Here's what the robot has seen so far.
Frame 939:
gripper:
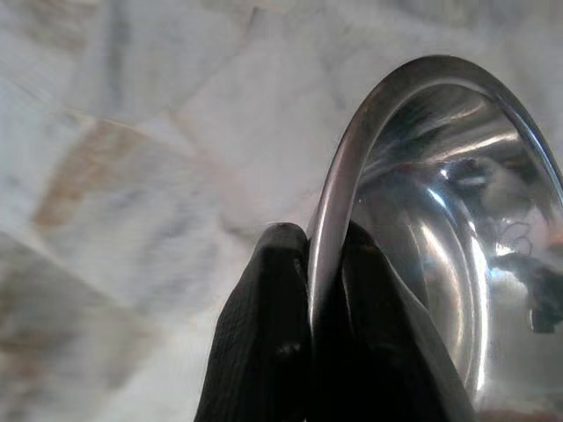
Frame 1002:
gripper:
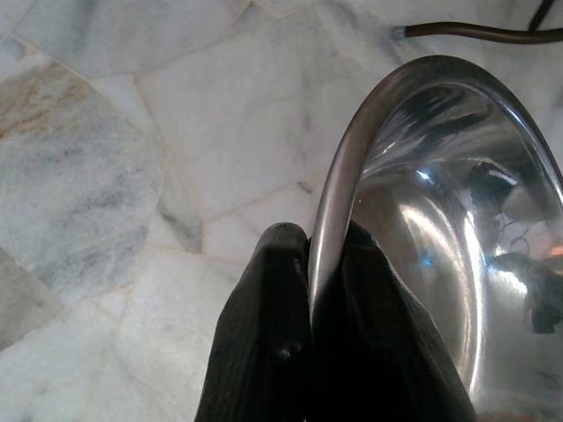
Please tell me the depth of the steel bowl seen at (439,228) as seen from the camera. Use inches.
6.7
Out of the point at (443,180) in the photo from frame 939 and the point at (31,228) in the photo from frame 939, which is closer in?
point at (443,180) in the photo from frame 939
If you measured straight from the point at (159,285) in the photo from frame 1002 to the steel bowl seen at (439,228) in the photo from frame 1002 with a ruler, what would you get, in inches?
23.7
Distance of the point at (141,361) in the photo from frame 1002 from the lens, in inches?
25.7
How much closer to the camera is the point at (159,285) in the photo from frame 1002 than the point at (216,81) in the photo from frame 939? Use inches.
5.0
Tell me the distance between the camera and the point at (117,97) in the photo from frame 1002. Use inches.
27.7
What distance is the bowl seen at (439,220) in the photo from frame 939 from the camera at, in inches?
6.6
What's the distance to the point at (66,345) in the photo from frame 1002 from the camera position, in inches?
25.5
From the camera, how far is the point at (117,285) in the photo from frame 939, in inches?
31.1
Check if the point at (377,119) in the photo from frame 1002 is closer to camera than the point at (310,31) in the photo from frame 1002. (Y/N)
Y
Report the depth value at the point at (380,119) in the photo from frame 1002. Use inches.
3.4
